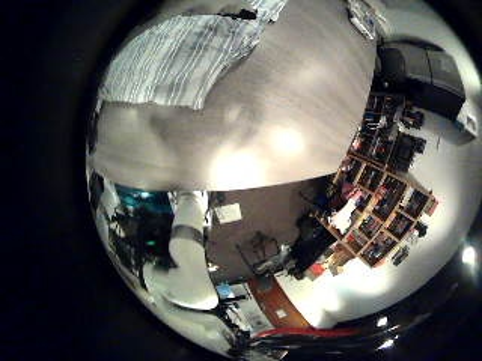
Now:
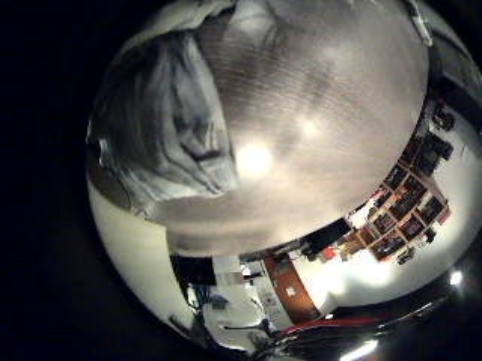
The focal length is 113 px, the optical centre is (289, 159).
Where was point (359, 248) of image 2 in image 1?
[348, 259]
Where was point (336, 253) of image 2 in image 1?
[325, 267]
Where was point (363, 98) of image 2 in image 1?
[293, 55]
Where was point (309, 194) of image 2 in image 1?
[267, 105]
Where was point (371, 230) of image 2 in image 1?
[358, 238]
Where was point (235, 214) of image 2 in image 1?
[218, 100]
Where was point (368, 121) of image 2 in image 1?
[299, 68]
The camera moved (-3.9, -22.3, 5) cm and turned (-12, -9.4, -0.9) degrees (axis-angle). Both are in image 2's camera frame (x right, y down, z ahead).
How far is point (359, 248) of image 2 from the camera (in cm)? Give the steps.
Same point in image 1: (348, 259)
Lens distortion: too large to triangulate
Depth by eye: about 163.4 cm
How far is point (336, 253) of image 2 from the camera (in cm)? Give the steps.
Same point in image 1: (325, 267)
Lens distortion: too large to triangulate
Depth by eye: about 196.1 cm
